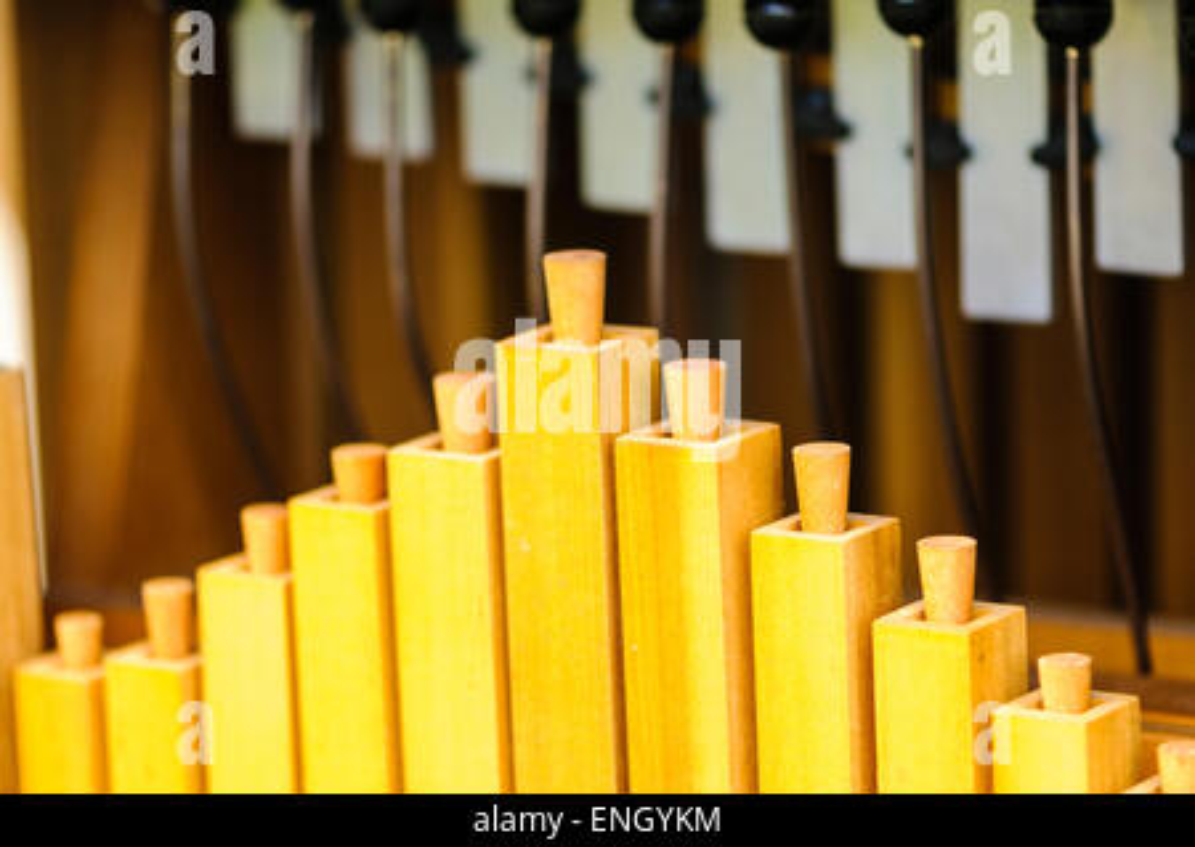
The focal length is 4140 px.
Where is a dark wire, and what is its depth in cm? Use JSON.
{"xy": [1092, 383], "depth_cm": 115.2}
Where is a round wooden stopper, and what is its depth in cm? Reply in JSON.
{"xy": [577, 296], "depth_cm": 107.9}
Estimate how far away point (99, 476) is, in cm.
143.7
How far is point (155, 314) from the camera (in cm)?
142.7
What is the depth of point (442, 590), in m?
1.135
